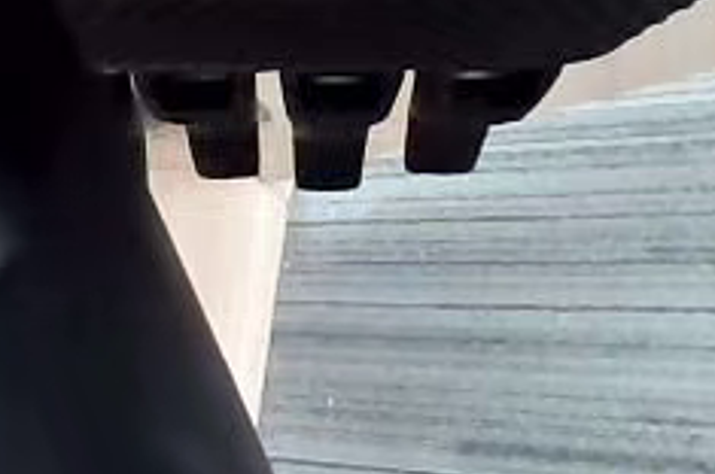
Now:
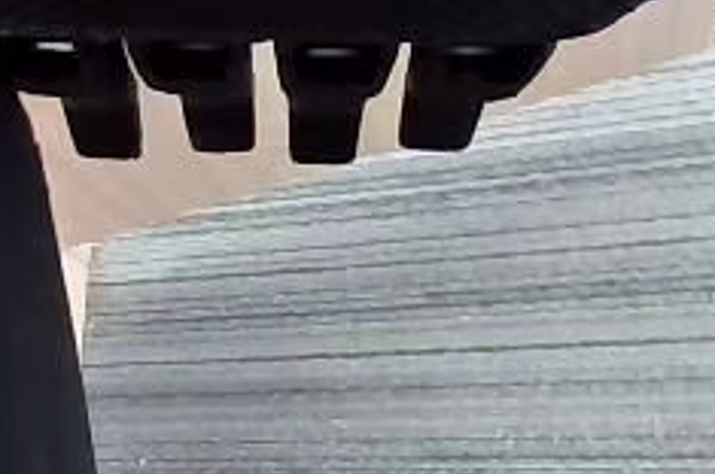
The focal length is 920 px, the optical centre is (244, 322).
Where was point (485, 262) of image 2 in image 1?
out of view
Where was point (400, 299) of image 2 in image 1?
[619, 253]
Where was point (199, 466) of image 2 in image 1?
[388, 409]
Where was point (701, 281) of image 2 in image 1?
out of view
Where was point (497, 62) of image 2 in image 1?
on the gripper
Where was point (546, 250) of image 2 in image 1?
out of view
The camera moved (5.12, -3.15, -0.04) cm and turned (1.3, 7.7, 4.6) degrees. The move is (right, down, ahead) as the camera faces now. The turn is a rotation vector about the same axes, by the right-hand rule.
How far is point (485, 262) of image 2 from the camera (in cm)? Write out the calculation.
In image 1: out of view, so can't triangulate
Estimated depth ≈ 61.5 cm
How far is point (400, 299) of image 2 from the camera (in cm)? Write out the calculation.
In image 1: (619, 253)
Lens distortion: small
Without the rotation = (619, 253) rotated by (-1.3, -7.7, -4.6) degrees = (476, 253)
Shift in x = 476 - 400 = 76 px
Pixels from centre = 476 - 244 = 232 px
Depth = (focal length * move right - pixels from centre * move ahead) / shift = (920 * 5.12 - 232 * (-0.04)) / 76 = (4710.4 - (-9.28)) / 76 = 4719.68 / 76 = 62.1 cm
